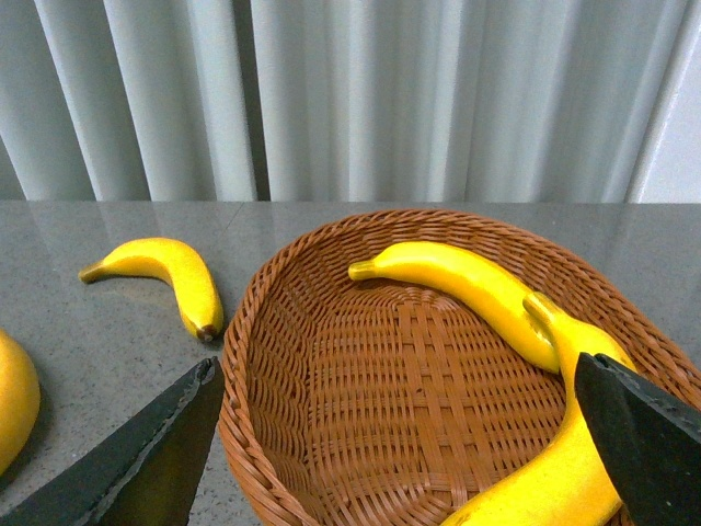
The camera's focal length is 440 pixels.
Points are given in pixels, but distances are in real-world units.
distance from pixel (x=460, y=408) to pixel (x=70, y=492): 24.5 cm
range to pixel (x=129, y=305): 39.3 cm
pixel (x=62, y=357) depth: 33.2 cm
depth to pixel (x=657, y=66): 53.7 cm
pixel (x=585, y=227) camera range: 54.2 cm
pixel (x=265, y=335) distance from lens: 27.9 cm
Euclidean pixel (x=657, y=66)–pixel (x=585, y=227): 21.9 cm
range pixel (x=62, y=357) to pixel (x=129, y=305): 7.4 cm
